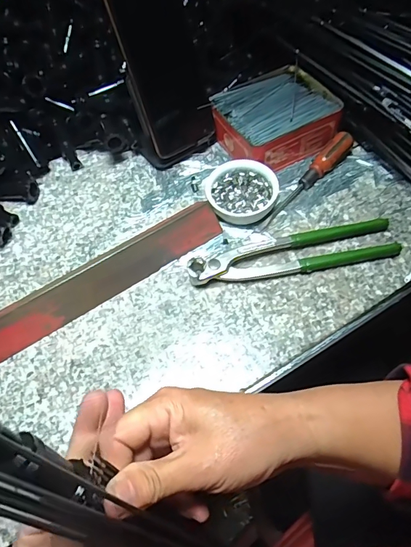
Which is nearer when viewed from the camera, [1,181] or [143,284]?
[143,284]

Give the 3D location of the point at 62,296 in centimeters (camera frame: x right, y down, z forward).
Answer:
(-13.1, 2.1, 38.2)

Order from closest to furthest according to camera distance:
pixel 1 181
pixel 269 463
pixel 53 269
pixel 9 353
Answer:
pixel 269 463 < pixel 9 353 < pixel 53 269 < pixel 1 181

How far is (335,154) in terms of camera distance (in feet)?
1.47

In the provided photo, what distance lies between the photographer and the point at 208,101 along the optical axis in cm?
46.5

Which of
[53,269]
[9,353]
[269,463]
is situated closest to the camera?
[269,463]

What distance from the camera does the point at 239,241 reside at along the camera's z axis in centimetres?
42.3

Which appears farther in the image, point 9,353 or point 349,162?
point 349,162

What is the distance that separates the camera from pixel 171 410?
24.0cm

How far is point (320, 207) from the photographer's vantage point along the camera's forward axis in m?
0.44

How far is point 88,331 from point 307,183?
26.9 centimetres

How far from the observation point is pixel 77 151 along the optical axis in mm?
510

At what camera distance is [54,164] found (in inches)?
19.77

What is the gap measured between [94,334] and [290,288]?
185 mm

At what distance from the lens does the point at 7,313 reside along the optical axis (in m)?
0.37

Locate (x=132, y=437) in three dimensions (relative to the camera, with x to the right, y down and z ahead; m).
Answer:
(-0.041, 0.092, 0.236)

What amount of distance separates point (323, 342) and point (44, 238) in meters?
0.30

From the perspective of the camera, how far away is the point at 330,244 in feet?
1.36

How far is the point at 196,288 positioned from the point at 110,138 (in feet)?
0.65

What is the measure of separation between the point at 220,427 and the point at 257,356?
132 mm

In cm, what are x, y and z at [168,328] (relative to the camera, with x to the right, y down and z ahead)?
(-3.3, 5.0, 37.7)

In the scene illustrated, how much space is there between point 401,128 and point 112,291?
329 millimetres

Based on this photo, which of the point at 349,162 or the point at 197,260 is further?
the point at 349,162
